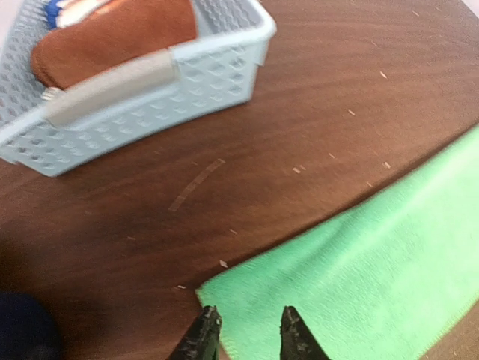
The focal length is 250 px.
Question: For the fingertips to meet the basket located at x=185, y=82, what sideways, vertical and forward/back shift is required? Reply in plain English.
Answer: In gripper coordinates, the offset from the fingertips to the basket located at x=185, y=82 is 1.6 inches left, 3.4 inches up and 4.0 inches forward.

Question: You're trying to reach the green towel located at x=379, y=279. Move left or right? Reply in plain English.
Answer: Relative to the end effector, the green towel located at x=379, y=279 falls on the right.

Question: In the direction the gripper is pointing, how far off is the green towel located at x=379, y=279? Reply in plain English.
Answer: Along the tool axis, the green towel located at x=379, y=279 sits beyond the tool tip by 2.4 inches.

